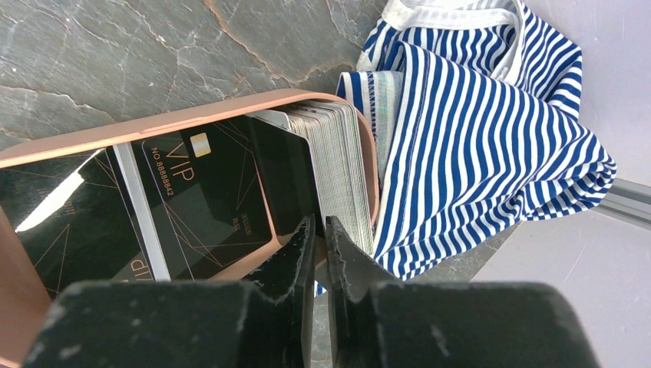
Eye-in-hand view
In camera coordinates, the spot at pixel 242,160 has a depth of 19 centimetres.
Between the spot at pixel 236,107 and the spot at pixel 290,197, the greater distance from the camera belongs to the spot at pixel 290,197.
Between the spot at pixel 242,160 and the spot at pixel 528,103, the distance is 20 centimetres.
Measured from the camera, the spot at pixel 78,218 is 15 centimetres away.
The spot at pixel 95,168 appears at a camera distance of 15 centimetres.
